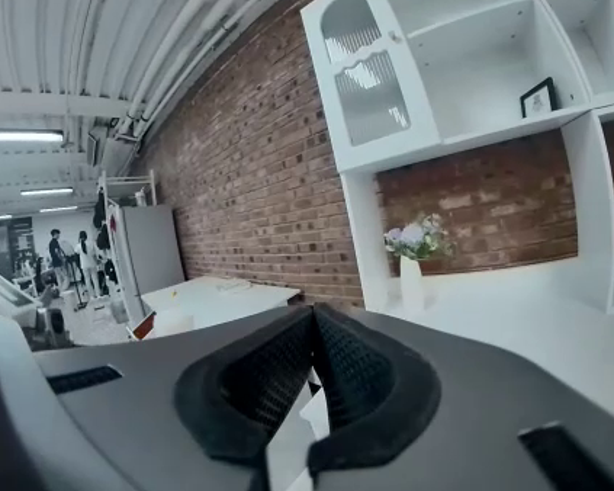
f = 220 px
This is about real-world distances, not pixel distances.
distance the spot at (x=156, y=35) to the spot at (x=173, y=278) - 87.7 inches
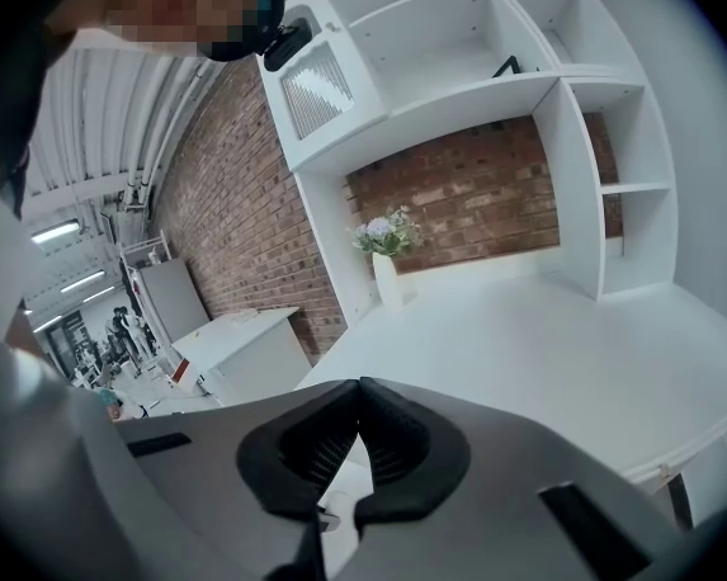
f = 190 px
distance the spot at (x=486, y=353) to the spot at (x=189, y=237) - 91.4 inches
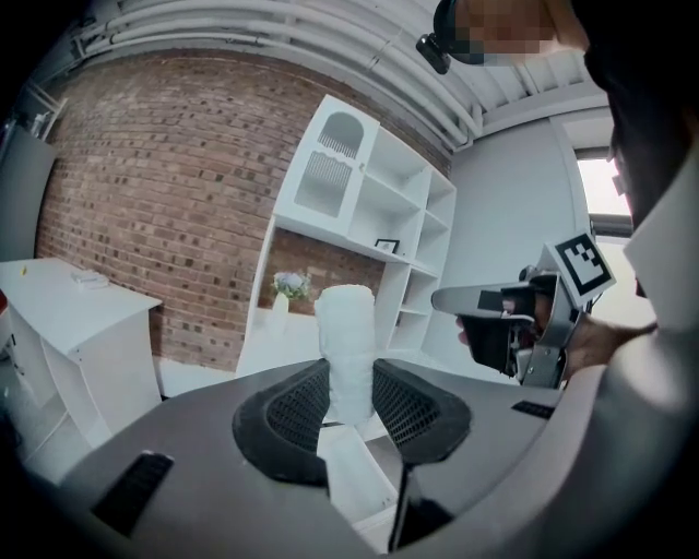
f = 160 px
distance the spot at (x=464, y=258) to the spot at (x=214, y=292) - 66.1 inches
